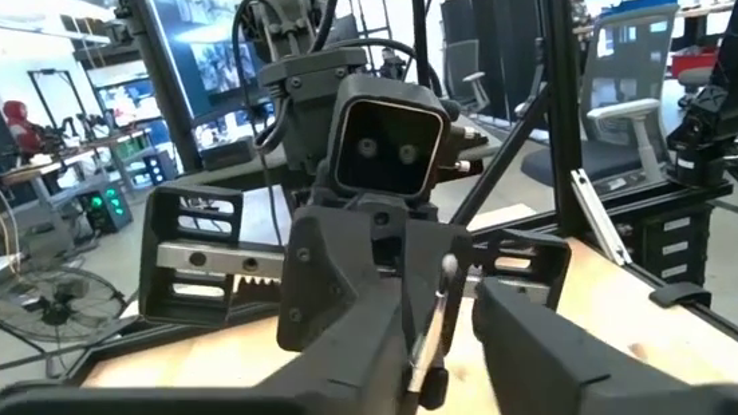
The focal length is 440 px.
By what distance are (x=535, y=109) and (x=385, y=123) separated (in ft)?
1.580

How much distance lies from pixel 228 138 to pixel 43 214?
13.082ft

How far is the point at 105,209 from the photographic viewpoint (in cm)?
443.5

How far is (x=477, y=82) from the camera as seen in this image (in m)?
4.457

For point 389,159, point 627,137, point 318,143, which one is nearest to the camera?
point 389,159

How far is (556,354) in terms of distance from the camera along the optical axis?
0.064m

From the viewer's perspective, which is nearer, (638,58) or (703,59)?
(638,58)

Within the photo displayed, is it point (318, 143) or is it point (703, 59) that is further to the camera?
point (703, 59)

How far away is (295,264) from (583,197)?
55.2 cm

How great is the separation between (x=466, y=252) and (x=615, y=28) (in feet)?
7.219

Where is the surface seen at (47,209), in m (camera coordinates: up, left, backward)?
(-0.021, 2.926, -4.108)

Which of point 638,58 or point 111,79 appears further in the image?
point 111,79

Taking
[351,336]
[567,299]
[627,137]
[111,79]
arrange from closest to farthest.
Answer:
1. [351,336]
2. [567,299]
3. [627,137]
4. [111,79]

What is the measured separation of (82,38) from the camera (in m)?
4.654

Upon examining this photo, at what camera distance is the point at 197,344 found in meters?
0.606

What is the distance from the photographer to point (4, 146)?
160.82 inches

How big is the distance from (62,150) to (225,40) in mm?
4175

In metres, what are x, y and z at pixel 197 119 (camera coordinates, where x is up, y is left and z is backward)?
(0.196, 0.383, -1.001)

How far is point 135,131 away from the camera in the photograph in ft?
15.846

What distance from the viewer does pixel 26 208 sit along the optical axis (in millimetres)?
4028

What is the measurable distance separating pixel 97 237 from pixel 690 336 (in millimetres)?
4927

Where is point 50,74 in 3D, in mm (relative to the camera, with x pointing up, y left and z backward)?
(1319, 3152, -4493)

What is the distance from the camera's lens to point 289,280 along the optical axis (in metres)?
0.171
